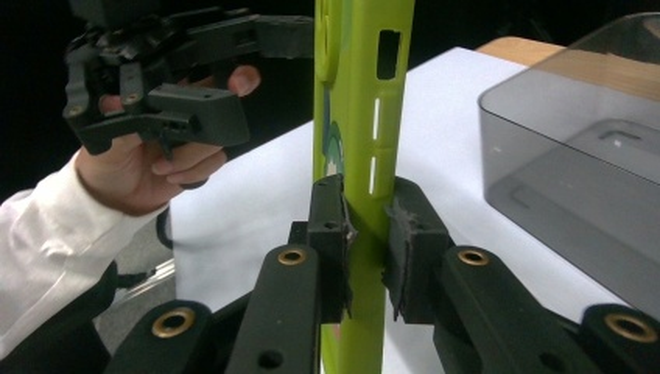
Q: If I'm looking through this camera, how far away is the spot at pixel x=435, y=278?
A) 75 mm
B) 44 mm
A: A
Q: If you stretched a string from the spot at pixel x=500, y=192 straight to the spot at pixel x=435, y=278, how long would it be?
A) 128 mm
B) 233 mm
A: B
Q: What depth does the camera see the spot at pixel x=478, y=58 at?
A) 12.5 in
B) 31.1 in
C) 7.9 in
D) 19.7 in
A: D
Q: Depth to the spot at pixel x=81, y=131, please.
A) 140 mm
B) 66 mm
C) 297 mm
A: A
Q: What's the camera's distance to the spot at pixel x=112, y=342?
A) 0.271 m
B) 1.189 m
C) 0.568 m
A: B
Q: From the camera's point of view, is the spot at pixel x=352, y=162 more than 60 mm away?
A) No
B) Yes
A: B
